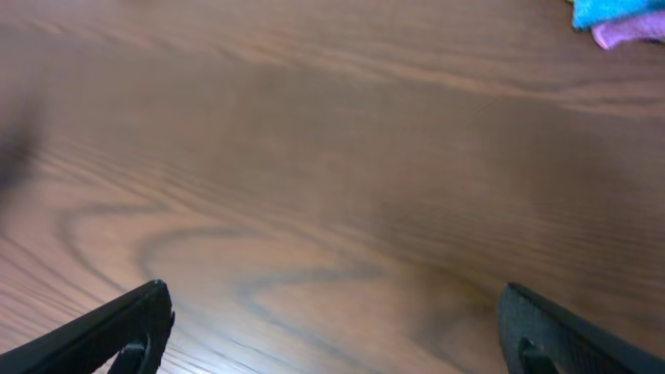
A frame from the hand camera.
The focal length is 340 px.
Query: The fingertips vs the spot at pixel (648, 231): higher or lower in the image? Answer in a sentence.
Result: The fingertips are lower in the image.
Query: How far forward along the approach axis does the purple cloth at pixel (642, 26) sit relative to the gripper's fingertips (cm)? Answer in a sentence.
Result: Depth-wise, along the approach, the purple cloth at pixel (642, 26) lies in front of the fingers by 24 centimeters.
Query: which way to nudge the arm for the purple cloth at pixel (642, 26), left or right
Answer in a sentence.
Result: In this image, the purple cloth at pixel (642, 26) sits on the gripper's right.
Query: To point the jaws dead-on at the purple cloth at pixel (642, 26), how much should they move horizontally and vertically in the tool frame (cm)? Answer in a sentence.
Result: The sideways and vertical offset from the gripper's axis to the purple cloth at pixel (642, 26) is 26 centimeters to the right and 8 centimeters up.
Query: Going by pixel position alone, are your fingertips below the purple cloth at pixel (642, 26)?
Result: Yes.
